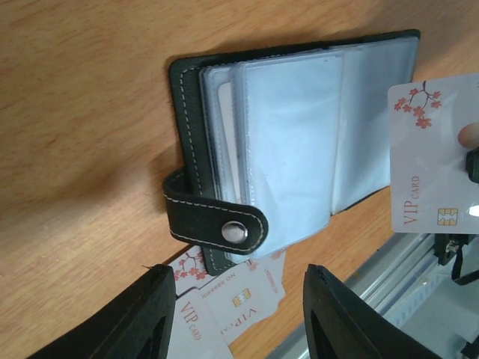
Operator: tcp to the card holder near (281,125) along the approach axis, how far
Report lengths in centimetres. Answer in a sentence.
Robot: Along the gripper's pointing direction, the card holder near (281,125) lies ahead of the fingertips by 5.3cm.
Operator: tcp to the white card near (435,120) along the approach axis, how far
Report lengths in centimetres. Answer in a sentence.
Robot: Along the gripper's pointing direction, the white card near (435,120) lies ahead of the fingertips by 6.4cm.
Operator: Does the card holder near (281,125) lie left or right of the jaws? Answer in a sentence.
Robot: Relative to the gripper, the card holder near (281,125) is on the right.
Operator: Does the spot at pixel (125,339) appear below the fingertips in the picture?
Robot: Yes.
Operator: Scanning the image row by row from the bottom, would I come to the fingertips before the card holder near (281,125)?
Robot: Yes.
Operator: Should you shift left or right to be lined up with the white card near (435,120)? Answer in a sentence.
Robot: To line up with the white card near (435,120), the gripper must shift right.
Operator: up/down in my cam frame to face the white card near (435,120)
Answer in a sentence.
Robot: In this camera frame, the fingers aim at the white card near (435,120) once they move up.
